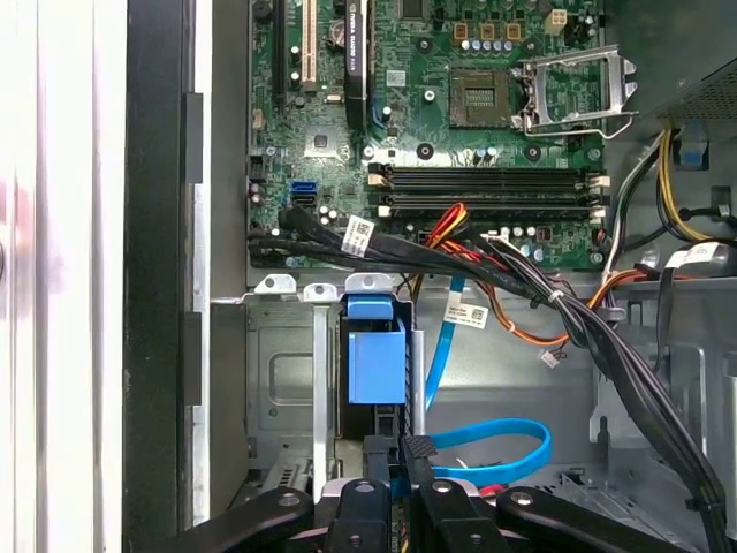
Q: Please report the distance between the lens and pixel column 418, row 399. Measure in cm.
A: It's 17.7 cm away.
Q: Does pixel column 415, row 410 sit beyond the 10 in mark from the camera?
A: No.
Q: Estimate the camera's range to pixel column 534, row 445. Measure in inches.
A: Approximately 12.8 in.
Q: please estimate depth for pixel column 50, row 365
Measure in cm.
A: It's 32.1 cm away.
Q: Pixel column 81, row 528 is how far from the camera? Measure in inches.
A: 12.6 in from the camera.
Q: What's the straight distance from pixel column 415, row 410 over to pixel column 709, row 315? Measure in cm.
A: About 15.8 cm apart.
